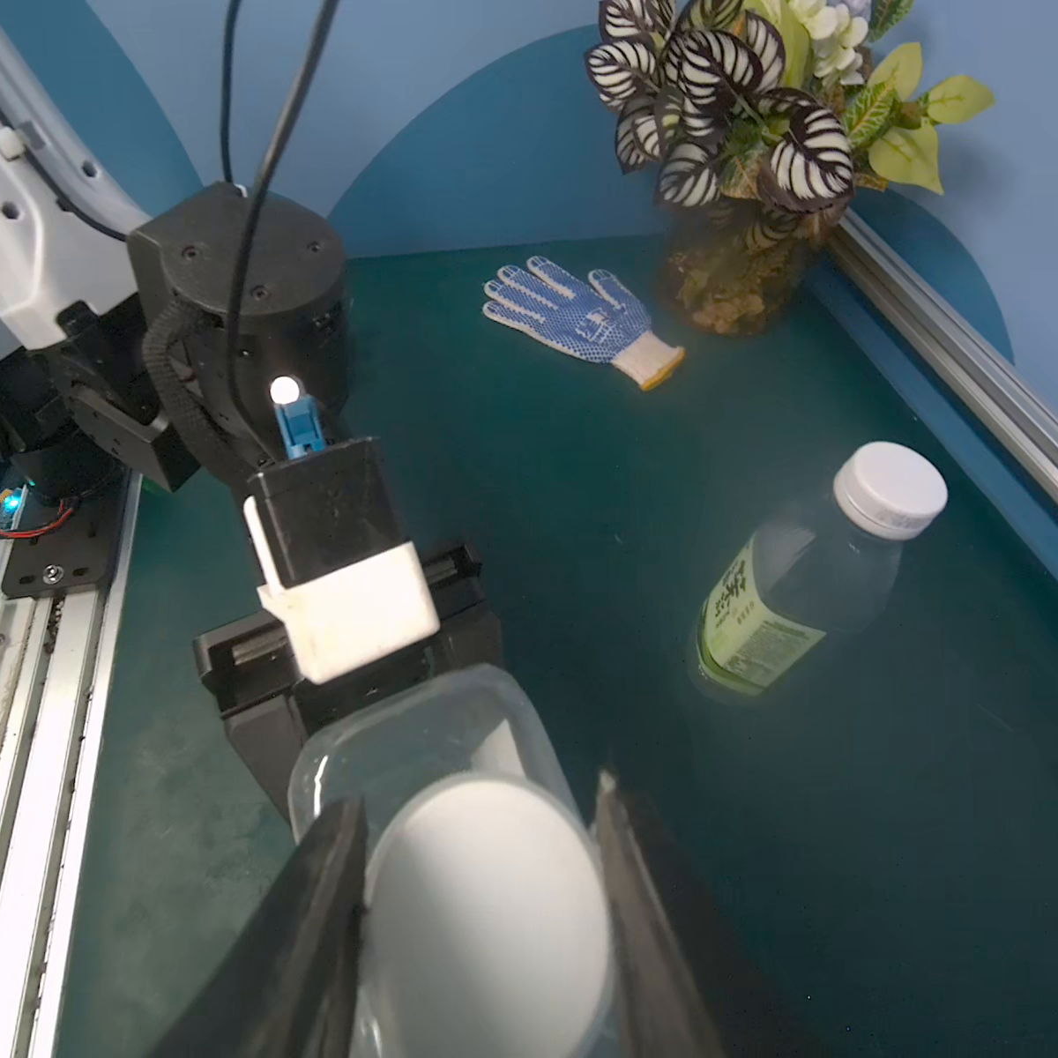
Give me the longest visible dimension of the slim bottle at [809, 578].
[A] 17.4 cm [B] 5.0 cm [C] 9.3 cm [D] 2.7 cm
A
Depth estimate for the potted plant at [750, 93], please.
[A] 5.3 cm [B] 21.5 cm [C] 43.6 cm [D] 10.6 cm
C
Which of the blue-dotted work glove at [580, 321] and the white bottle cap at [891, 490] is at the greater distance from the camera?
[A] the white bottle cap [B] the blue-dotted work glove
B
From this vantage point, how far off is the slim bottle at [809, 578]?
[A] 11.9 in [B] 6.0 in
A
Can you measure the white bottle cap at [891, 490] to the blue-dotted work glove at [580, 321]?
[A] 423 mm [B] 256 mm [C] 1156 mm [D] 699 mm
A
